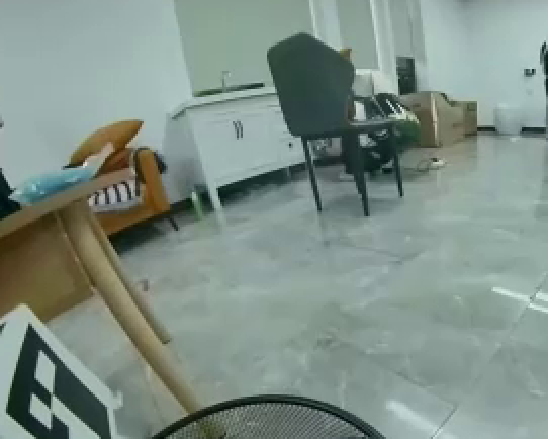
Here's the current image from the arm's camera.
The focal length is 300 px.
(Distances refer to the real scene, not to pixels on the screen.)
- the point at (401, 29) → the point at (288, 270) length: 4.56 m
- viewer distance to the point at (326, 174): 2.68 m
- the point at (185, 94) z distance from camera: 2.65 m
- depth of the point at (425, 381): 0.44 m
